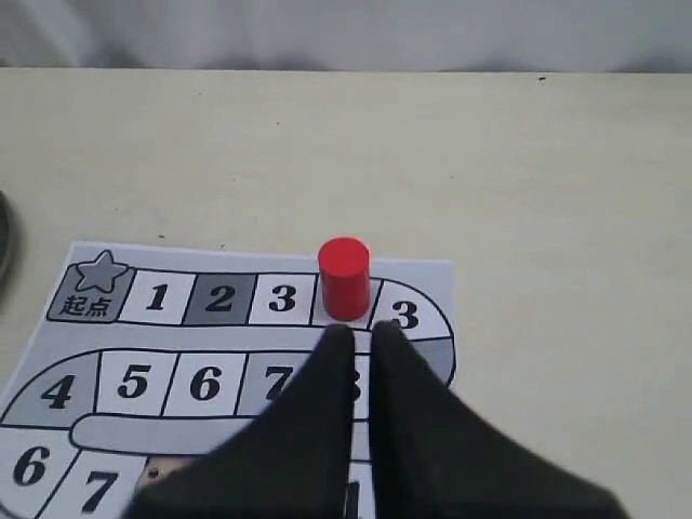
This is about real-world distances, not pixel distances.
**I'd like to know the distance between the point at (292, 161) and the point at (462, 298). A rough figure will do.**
20 centimeters

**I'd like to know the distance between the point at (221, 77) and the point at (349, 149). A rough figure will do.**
19 centimeters

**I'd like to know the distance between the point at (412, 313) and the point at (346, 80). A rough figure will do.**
30 centimeters

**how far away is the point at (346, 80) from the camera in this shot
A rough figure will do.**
57 centimeters

